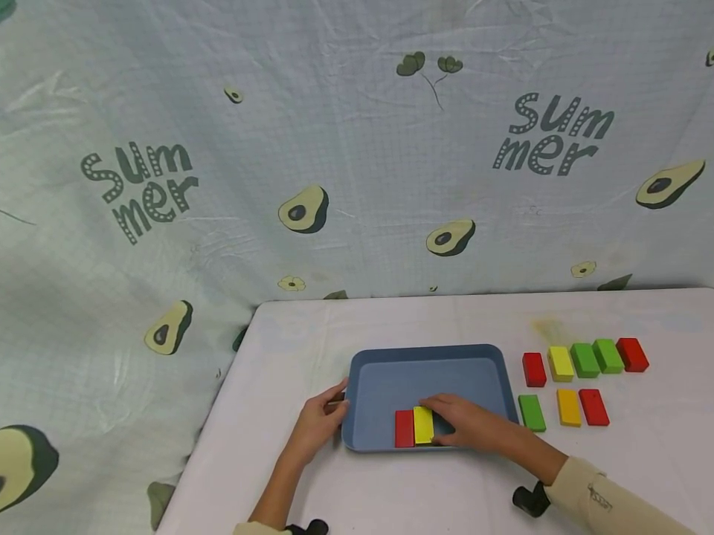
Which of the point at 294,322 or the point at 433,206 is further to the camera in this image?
the point at 294,322

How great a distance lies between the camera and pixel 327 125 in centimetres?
52.0

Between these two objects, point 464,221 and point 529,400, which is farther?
point 464,221

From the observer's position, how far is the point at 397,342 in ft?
2.245

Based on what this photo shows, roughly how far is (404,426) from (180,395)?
1.122ft

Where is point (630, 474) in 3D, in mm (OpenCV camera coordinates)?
(378, 320, 446)

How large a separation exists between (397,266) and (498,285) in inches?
8.95

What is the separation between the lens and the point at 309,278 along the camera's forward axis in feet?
2.509

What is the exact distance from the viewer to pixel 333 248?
691 millimetres

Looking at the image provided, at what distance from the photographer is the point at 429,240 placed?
0.671 metres

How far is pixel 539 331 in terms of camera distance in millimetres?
647

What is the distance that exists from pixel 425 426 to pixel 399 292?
0.320m

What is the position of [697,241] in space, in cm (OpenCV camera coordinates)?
(63.4, -5.4, 58.5)

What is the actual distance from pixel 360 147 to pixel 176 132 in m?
0.248

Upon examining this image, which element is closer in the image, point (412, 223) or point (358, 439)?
point (358, 439)

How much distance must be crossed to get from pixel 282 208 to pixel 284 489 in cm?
44.9

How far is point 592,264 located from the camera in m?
0.670

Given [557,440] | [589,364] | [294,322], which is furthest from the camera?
[294,322]

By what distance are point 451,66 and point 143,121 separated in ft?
1.339

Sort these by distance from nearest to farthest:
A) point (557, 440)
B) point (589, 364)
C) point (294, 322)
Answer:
point (557, 440)
point (589, 364)
point (294, 322)

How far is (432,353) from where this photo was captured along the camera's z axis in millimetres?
660

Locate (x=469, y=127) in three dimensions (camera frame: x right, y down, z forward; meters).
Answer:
(0.165, -0.229, 0.507)

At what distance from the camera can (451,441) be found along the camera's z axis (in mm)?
494
